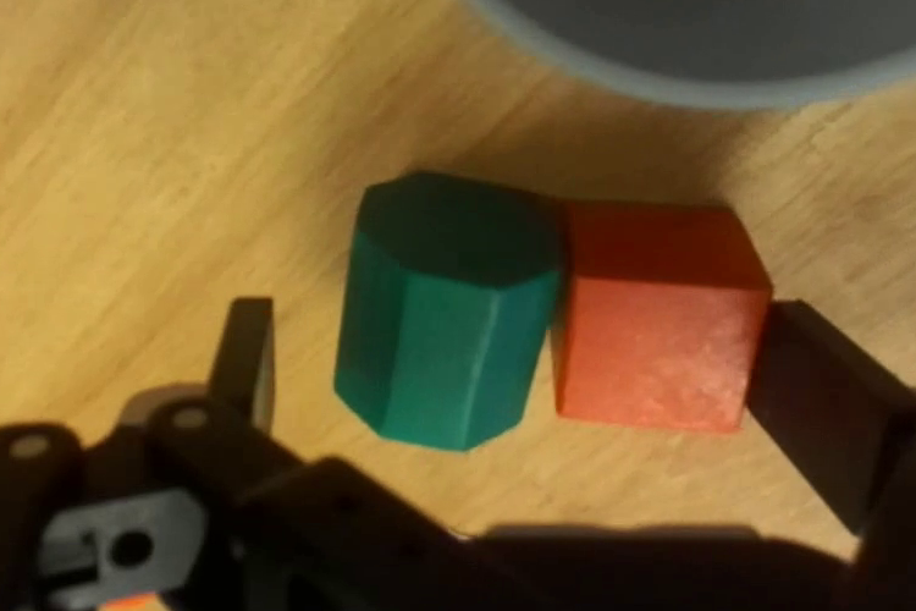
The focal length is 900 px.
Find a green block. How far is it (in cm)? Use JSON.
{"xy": [452, 320], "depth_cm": 14.9}
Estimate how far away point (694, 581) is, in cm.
8.9
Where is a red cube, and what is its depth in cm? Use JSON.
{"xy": [657, 334], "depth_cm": 15.2}
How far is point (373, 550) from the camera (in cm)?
8.5
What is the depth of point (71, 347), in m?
0.215
